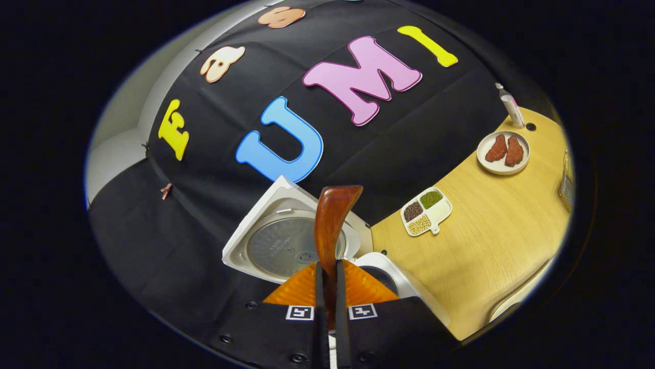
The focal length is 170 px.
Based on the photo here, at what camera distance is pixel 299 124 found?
0.53m

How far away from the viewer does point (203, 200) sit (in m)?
0.55

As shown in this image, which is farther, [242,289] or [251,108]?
[242,289]

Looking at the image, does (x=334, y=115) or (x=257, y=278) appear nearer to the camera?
(x=334, y=115)

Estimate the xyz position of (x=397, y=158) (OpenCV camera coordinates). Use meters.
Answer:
(0.257, -0.126, 0.560)

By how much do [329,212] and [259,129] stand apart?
1.818ft

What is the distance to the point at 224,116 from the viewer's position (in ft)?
1.60

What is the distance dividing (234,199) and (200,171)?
0.22 metres

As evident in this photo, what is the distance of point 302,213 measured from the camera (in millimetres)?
243

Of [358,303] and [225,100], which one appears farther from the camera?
[225,100]

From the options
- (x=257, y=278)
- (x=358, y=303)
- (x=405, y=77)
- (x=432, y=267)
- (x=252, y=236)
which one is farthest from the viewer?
(x=257, y=278)

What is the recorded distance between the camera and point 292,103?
1.630ft

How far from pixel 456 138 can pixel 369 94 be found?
0.40m

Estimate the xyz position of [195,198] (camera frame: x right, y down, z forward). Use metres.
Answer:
(-0.577, 0.046, 0.536)

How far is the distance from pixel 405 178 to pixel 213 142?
2.547 feet

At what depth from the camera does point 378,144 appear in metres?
0.54

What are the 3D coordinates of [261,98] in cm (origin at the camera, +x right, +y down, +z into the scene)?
(-24.5, -37.5, 48.2)

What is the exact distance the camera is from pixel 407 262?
0.37 meters

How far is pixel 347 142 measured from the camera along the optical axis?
1.811 feet

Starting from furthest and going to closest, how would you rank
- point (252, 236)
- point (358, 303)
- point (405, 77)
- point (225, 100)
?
point (225, 100)
point (405, 77)
point (252, 236)
point (358, 303)

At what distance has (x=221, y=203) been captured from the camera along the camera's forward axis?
1.848 ft

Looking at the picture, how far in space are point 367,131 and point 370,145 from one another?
5.7 centimetres

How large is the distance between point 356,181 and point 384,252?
305 millimetres
